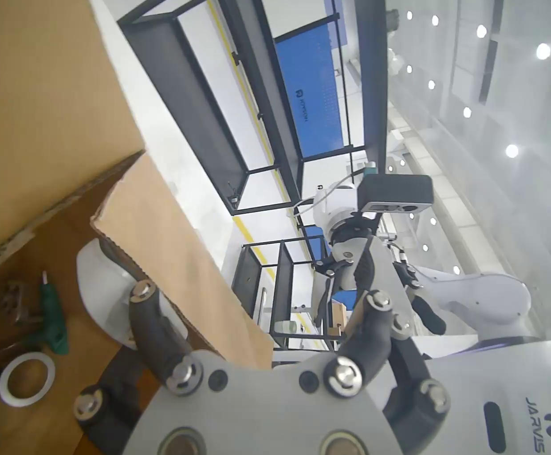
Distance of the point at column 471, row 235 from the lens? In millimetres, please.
I'd estimate 3801 millimetres.
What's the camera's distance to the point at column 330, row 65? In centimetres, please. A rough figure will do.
Around 230 centimetres.
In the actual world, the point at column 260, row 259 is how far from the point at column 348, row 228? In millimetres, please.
Close to 2033 millimetres.
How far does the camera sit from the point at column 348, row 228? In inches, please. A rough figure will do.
12 inches.
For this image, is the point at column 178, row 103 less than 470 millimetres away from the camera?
No.
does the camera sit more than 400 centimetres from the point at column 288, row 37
No.
